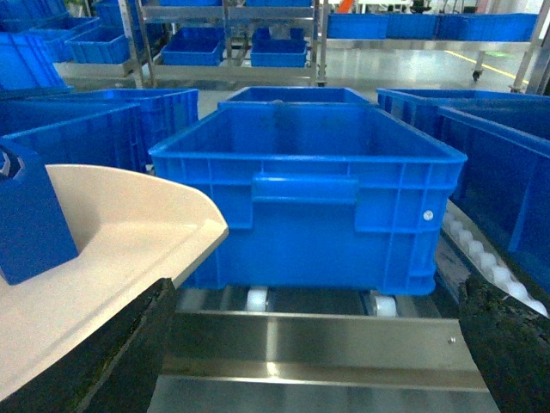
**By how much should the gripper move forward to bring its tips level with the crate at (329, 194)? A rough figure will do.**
Roughly 22cm

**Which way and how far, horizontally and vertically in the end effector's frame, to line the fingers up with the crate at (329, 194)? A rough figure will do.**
Right: 3cm, down: 8cm

